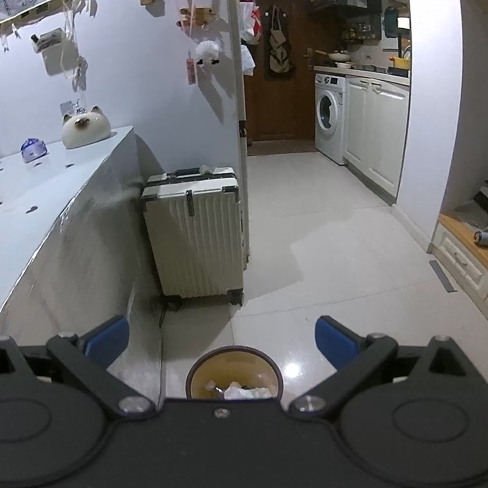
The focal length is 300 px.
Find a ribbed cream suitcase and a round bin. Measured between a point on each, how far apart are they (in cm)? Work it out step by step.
Ribbed cream suitcase: at (192, 211), depth ≈ 102.9 cm
Round bin: at (246, 365), depth ≈ 82.0 cm
Offset across the image ≈ 49.8 cm
Depth offset = 102.9 - 82.0 = 20.9 cm
Distance = √(offset across the image² + depth offset²) = √(49.8² + 20.9²) = 54.0 cm
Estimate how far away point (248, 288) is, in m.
1.370
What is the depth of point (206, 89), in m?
1.002
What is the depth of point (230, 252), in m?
1.142
